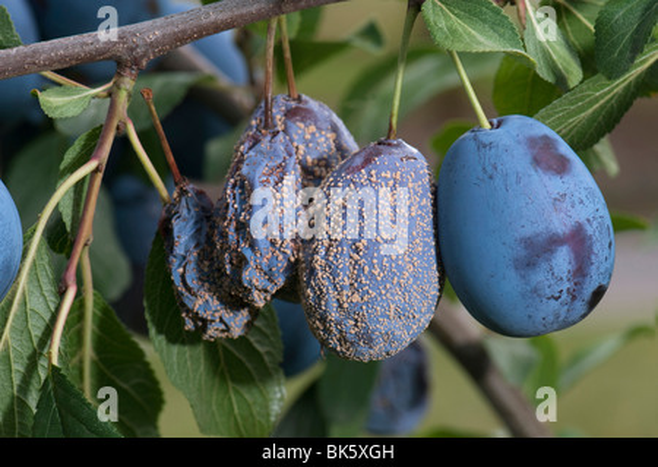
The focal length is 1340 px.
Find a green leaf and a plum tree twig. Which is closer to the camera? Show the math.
Green leaf: pixel (217, 365), depth ≈ 31.2 cm
Plum tree twig: pixel (89, 201), depth ≈ 27.2 cm
Comparison: 27.2 < 31.2
Answer: plum tree twig
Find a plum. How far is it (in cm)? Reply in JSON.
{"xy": [373, 253], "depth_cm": 26.0}
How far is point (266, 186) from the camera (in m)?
0.267
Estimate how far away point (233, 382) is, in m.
0.316
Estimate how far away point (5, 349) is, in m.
0.288
